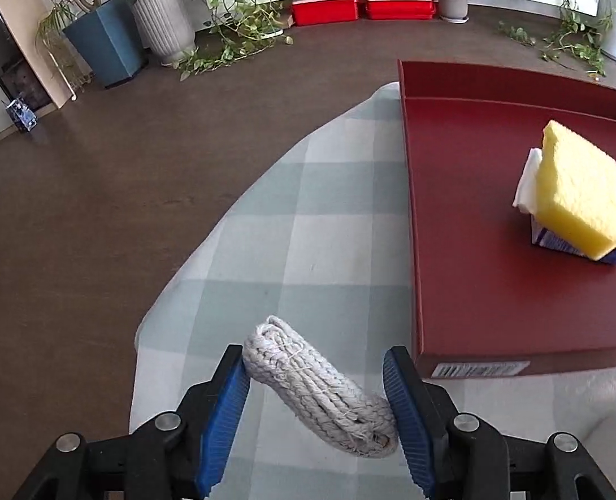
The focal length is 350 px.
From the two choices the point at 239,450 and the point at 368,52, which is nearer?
the point at 239,450

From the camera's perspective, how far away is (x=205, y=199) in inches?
38.64

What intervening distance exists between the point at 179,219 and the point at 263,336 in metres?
0.932

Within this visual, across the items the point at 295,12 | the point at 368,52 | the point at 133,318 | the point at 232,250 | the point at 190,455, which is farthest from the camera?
the point at 295,12

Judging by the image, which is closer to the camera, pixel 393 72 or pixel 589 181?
pixel 589 181

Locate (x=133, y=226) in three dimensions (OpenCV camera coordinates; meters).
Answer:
(-0.543, -0.077, 0.993)

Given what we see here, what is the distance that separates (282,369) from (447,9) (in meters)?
1.907

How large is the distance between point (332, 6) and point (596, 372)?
185.7 cm

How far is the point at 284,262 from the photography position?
22.1 centimetres

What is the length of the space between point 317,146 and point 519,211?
16.4 centimetres

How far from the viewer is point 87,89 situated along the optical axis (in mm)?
1919

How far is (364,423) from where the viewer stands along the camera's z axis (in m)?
0.095

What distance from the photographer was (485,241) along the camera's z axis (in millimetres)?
199

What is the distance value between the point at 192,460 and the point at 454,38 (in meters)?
1.730

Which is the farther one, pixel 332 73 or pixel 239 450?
pixel 332 73

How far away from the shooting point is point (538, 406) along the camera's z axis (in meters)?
0.140

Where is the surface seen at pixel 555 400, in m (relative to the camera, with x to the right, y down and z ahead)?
(0.132, 0.079, 0.139)

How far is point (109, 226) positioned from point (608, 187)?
3.966ft

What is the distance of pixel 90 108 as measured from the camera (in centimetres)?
167.8

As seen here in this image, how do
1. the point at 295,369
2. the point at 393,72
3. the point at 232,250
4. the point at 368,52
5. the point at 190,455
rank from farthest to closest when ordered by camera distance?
the point at 368,52, the point at 393,72, the point at 232,250, the point at 295,369, the point at 190,455

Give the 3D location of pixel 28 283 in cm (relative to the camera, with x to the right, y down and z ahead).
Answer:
(-104.6, 10.9, 99.1)

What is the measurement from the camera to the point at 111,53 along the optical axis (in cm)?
152.9

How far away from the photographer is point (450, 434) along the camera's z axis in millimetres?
70
